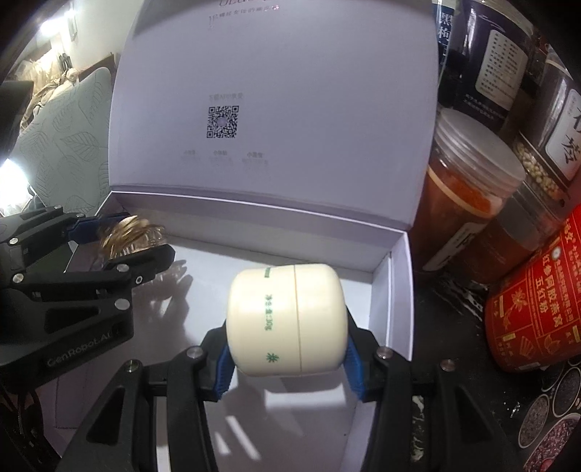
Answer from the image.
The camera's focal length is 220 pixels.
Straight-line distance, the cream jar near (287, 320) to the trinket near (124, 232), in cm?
approximately 11.9 cm
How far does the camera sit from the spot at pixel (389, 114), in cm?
approximately 8.6 cm
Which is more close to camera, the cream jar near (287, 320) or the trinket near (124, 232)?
the cream jar
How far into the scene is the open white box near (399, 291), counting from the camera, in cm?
approximately 10.6 cm
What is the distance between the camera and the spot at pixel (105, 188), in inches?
approximately 5.4 in
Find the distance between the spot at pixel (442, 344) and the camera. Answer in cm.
approximately 13.1 cm
